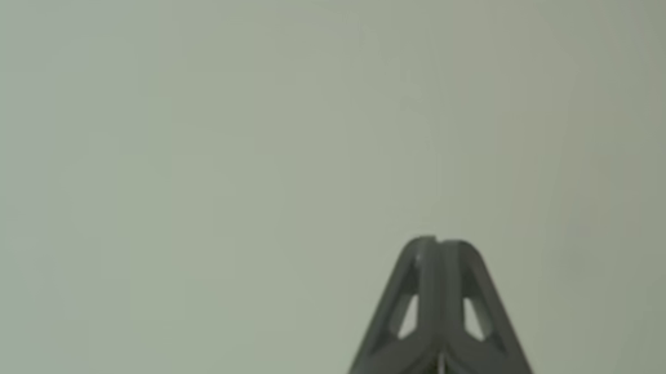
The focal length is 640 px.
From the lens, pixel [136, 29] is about 62.6 cm away.
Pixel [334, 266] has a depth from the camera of 73.4 cm.
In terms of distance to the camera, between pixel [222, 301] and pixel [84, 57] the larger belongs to pixel [222, 301].
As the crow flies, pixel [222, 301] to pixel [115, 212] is 15.5 cm.
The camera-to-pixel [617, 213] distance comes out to 69.1 cm.
